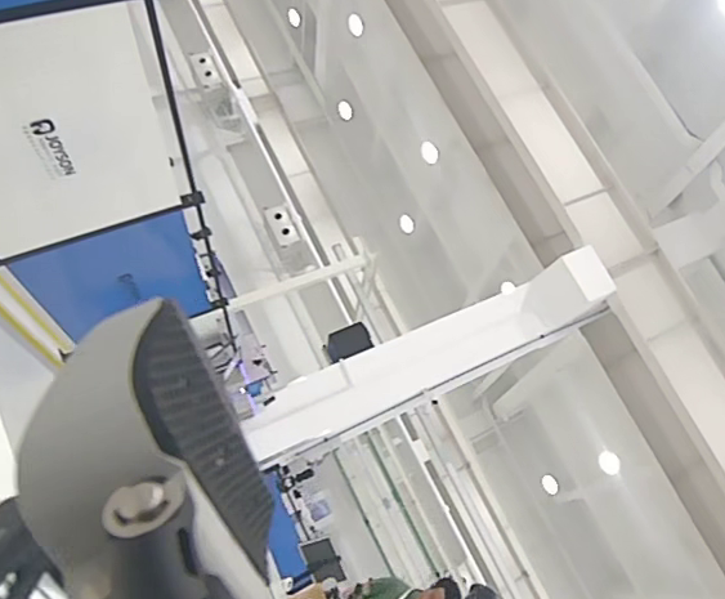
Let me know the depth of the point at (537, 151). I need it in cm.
527
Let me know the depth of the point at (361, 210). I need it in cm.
767
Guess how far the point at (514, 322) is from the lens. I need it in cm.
518
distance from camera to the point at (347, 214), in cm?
765
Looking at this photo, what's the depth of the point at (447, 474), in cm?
692
